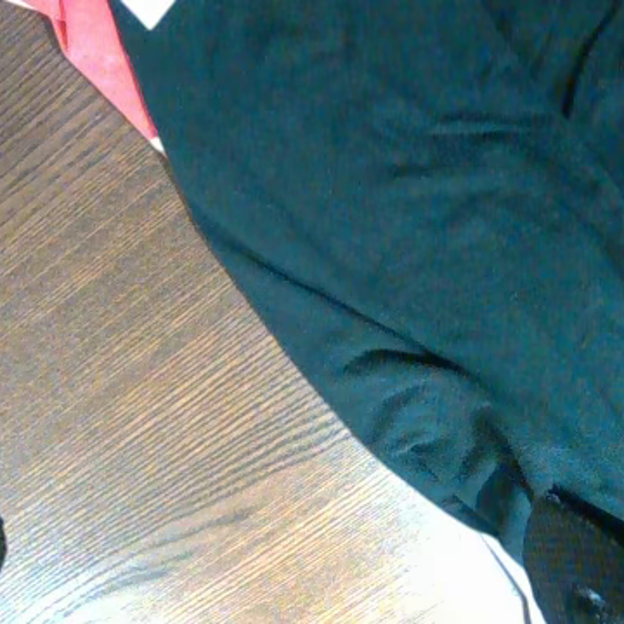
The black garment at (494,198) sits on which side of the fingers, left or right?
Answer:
right
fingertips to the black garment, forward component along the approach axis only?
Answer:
approx. 17.2 cm
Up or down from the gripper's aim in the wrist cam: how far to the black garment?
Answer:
1.4 cm up
